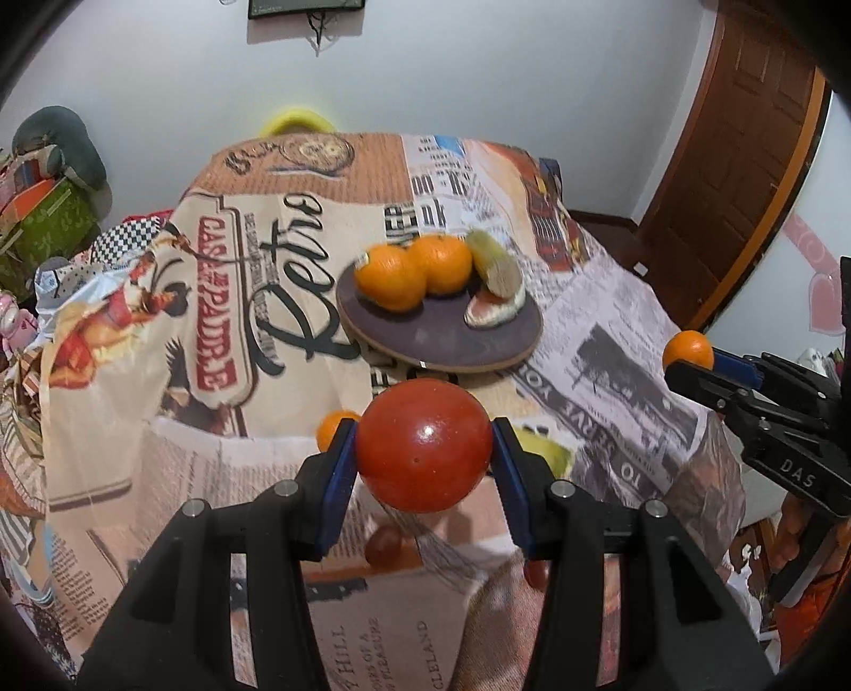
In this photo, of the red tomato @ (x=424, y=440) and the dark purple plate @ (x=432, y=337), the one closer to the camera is the red tomato.
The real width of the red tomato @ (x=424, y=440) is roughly 4 cm.
